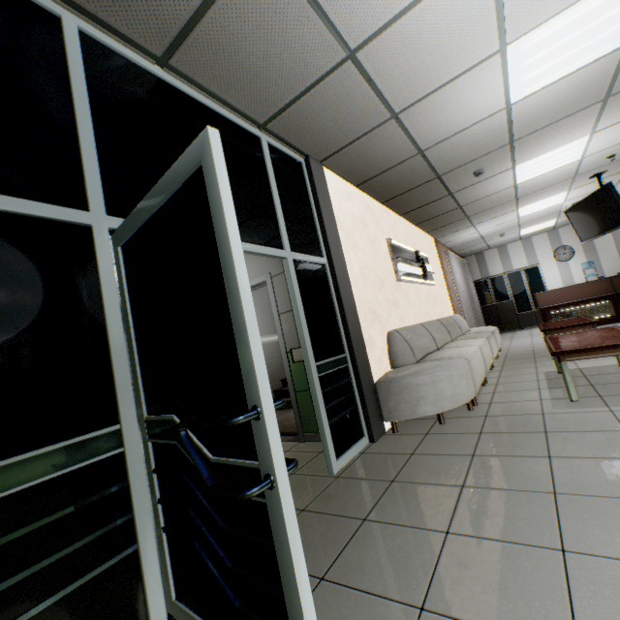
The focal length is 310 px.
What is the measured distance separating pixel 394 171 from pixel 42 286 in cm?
432

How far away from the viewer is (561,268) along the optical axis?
436 inches

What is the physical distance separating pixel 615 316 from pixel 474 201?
5.17m

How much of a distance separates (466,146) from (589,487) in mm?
4060

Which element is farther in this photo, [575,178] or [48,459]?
[575,178]

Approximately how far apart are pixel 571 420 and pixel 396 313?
2464 millimetres

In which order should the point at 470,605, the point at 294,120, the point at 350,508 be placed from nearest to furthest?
the point at 470,605
the point at 350,508
the point at 294,120

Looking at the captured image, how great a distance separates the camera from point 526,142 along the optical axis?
445 cm

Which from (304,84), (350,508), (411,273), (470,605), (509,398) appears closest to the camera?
(470,605)

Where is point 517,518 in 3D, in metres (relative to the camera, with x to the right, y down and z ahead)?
(1.11, 1.12, 1.66)

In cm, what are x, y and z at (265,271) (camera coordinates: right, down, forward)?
(-58, -51, 411)

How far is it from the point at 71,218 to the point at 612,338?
4.73 metres

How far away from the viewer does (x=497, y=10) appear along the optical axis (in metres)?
2.35

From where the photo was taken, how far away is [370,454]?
296 centimetres

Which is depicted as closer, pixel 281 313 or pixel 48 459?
pixel 48 459

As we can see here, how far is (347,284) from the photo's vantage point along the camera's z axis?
3.62 m

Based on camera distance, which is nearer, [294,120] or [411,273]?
[294,120]

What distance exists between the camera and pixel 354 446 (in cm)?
306

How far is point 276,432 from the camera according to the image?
1.01m

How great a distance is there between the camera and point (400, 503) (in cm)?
205

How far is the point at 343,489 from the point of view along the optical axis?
7.87ft

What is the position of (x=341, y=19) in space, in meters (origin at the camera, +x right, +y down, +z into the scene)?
(0.22, -2.02, 2.16)

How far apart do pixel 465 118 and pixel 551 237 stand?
1032 cm
